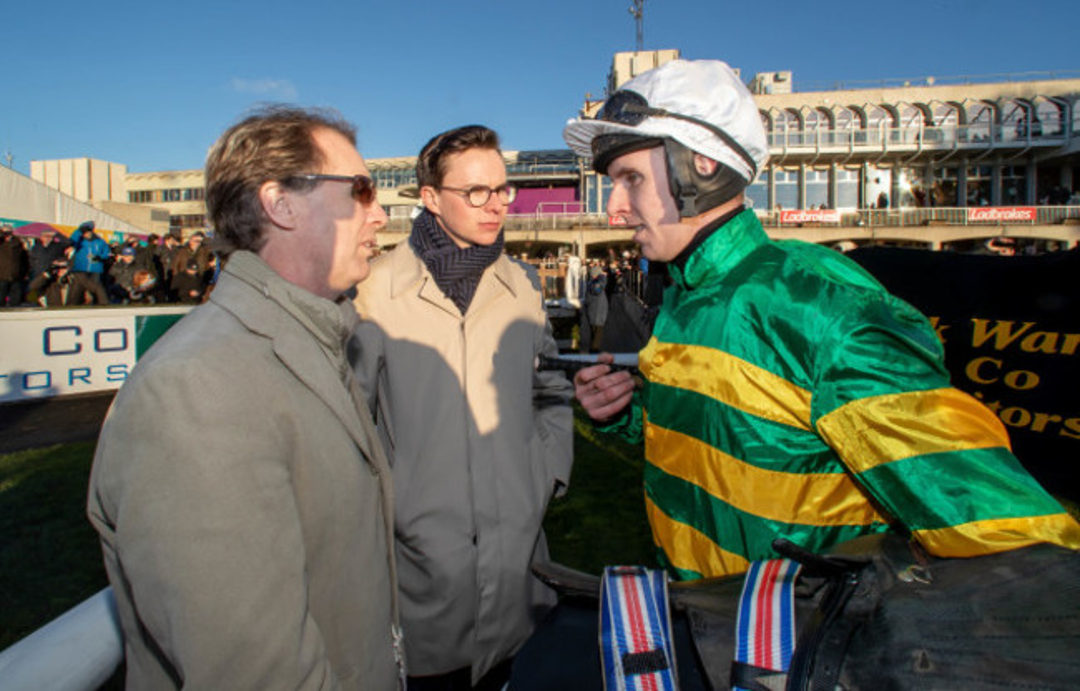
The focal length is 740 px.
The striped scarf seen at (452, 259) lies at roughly 1.52m from the camera.
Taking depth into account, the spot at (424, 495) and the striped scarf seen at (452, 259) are 0.48m apart.
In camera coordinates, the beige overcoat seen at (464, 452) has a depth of 1.42m.
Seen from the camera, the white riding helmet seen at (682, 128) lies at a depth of 1.11m.
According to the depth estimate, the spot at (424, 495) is 1.39m from the camera.
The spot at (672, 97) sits 1.12m from the camera.
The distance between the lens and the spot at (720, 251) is 1.11m.
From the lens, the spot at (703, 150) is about 1.11m away.
